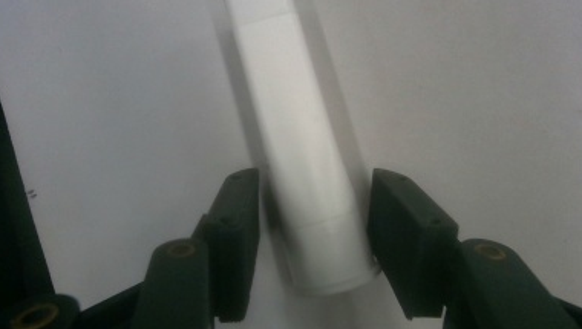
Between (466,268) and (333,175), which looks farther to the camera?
(333,175)

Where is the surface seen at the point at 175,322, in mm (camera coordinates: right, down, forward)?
(-17, 23, 48)

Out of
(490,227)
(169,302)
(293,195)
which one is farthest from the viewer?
(490,227)

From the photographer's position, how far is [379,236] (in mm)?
85

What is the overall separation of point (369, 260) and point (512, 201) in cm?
6.5

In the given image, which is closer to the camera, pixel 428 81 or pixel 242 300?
pixel 242 300

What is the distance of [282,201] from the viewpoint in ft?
0.296

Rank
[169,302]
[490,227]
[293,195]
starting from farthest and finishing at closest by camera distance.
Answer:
1. [490,227]
2. [293,195]
3. [169,302]

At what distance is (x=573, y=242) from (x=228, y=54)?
0.433 ft

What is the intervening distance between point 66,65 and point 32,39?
0.015m

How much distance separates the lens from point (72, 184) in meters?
0.109

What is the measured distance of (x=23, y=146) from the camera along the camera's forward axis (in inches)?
4.32

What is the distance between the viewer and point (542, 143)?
114mm

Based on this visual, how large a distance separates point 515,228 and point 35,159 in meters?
0.162

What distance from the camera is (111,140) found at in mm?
111

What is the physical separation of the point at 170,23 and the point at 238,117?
0.040 meters

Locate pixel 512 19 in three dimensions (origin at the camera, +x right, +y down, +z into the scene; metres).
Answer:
(0.077, -0.051, 0.118)

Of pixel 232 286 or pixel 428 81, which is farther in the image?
pixel 428 81

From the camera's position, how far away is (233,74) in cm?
11.4

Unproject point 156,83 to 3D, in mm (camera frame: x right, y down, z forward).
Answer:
(-46, -28, 113)

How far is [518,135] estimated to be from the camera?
0.114 meters

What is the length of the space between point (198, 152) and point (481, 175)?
9.6 centimetres

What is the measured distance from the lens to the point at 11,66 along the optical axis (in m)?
0.112
